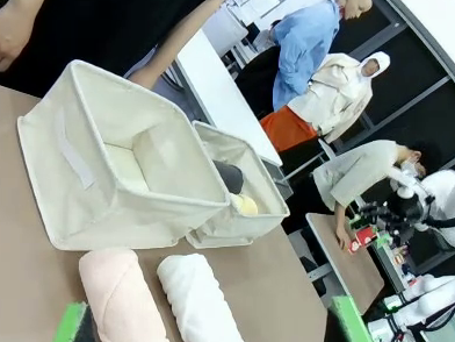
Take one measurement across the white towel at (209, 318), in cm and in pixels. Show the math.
Physical span ≈ 7.9 cm
Endpoints: (181, 333), (229, 309)
Span in pixels = √((229 − 181)² + (333 − 309)²) = 54 px
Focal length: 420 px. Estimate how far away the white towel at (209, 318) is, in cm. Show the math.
Depth = focal length × physical span / span in pixels = 420 × 7.9 / 54 = 61.4 cm
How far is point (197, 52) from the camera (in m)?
1.71
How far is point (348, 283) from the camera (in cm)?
200.6
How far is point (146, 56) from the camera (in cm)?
91.8
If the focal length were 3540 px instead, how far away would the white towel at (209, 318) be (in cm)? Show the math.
Depth = focal length × physical span / span in pixels = 3540 × 7.9 / 54 = 517.9 cm
